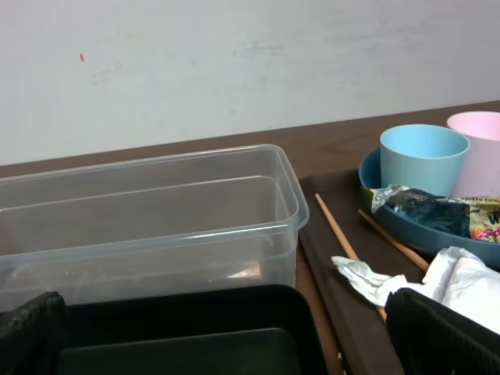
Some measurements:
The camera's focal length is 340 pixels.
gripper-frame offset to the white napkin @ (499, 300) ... 0.194m to the right, 0.104m down, 0.109m forward
